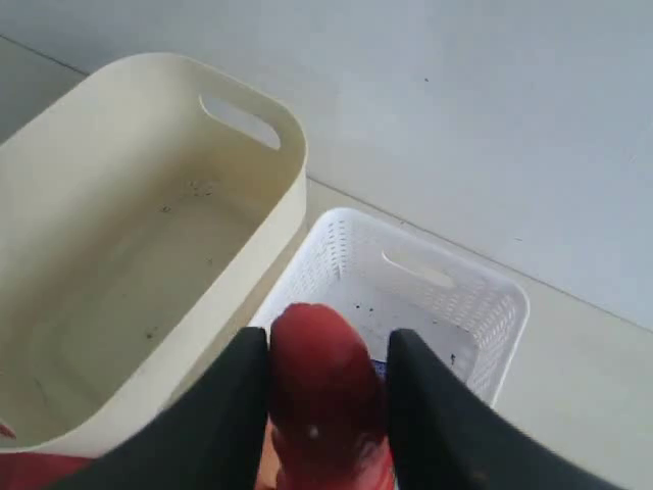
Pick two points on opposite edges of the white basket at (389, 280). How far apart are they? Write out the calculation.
Physical size: about 14.5 cm
Opposite edges: (290, 263), (518, 339)
Size in pixels = sqrt((518 - 290)^2 + (339 - 263)^2) = 240 px
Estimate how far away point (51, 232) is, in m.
0.378
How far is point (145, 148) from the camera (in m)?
0.412
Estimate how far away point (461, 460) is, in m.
0.066
